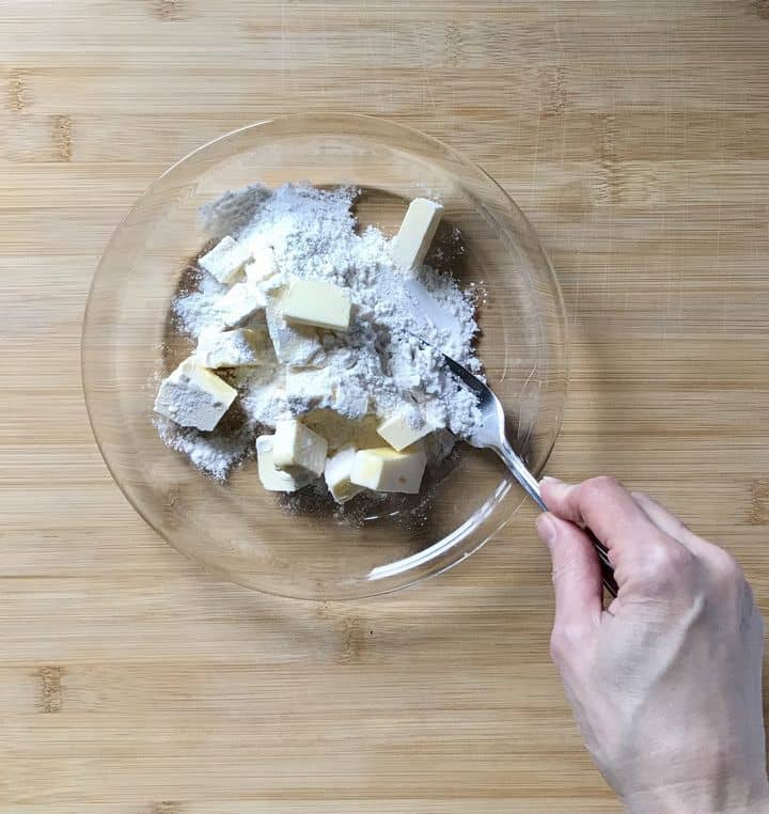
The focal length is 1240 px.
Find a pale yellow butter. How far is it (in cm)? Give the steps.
Location: (193, 396)
Endpoints: (158, 391), (234, 400)
Apparent size = √((234 - 158)² + (400 - 391)²) = 77 px
Actual size ≈ 3.7 cm
Distance from the camera = focal length · actual size / apparent size = 1240 · 3.7 / 77 = 59.6 cm
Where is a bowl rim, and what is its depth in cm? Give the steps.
Location: (439, 543)
Endpoints: (315, 115), (349, 598)
Apparent size = √((349 - 315)² + (598 - 115)²) = 484 px
Actual size ≈ 23.9 cm
Distance from the camera = focal length · actual size / apparent size = 1240 · 23.9 / 484 = 61.2 cm
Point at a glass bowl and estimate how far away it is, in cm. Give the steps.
Location: (240, 503)
Endpoints: (176, 546), (475, 166)
Apparent size = √((475 - 176)² + (546 - 166)²) = 484 px
Actual size ≈ 24.2 cm
Distance from the camera = focal length · actual size / apparent size = 1240 · 24.2 / 484 = 62.0 cm
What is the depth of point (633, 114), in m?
0.640
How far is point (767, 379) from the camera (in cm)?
64.1
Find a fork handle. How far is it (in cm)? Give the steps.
Location: (537, 499)
Endpoints: (501, 448), (617, 590)
Apparent size = √((617 - 501)² + (590 - 448)²) = 183 px
Actual size ≈ 8.8 cm
Distance from the camera = focal length · actual size / apparent size = 1240 · 8.8 / 183 = 59.6 cm
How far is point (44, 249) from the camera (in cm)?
62.9
